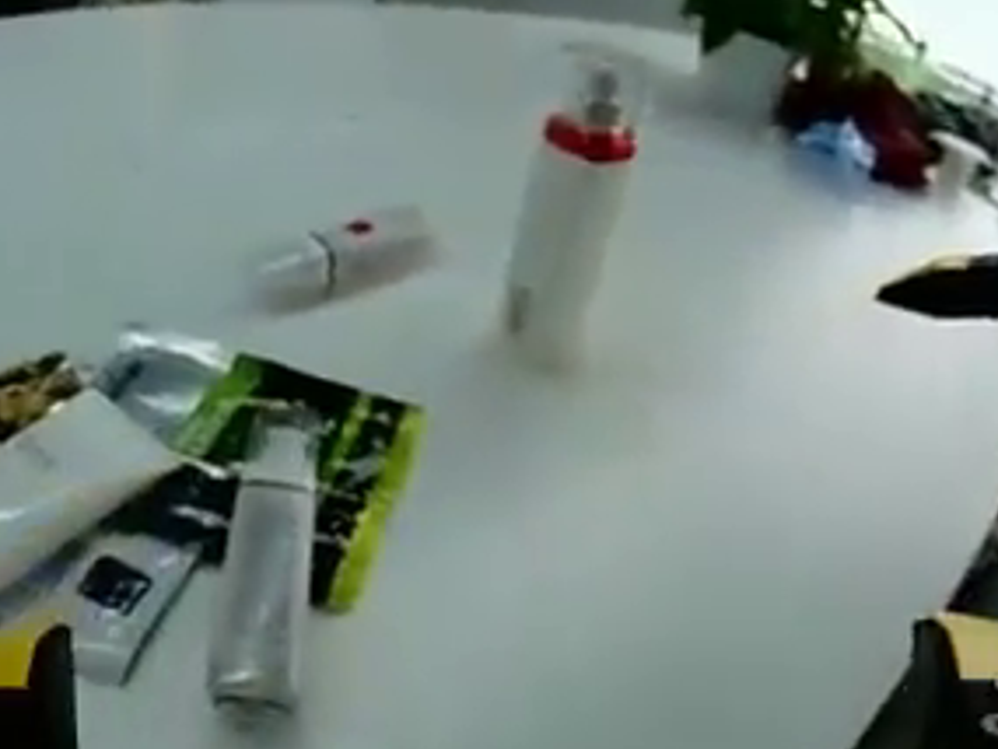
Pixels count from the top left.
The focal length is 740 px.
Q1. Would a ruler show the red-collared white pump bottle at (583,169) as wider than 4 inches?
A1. nope

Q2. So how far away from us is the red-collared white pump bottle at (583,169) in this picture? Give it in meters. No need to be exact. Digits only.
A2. 0.33

